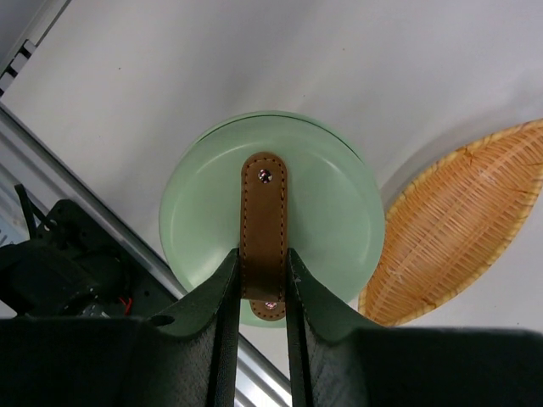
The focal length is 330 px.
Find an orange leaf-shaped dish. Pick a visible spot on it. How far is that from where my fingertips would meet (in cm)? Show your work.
Where the fingertips would meet: pixel (263, 251), depth ~ 14.9 cm
Orange leaf-shaped dish: pixel (456, 216), depth ~ 33.1 cm
Ahead = object depth - fingertip depth = 33.1 - 14.9 = 18.2 cm
Right of the fingertips ~ 19.0 cm
Down from the fingertips ~ -1.0 cm
Total distance = sqrt(ahead**2 + right**2 + down**2) = sqrt(18.2**2 + 19.0**2 + (-1.0)**2) = 26.3 cm
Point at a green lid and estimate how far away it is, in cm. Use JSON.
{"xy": [336, 220], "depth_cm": 15.1}
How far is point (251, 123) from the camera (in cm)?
14.3
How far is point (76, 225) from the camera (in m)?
0.38
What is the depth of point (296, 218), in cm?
14.9
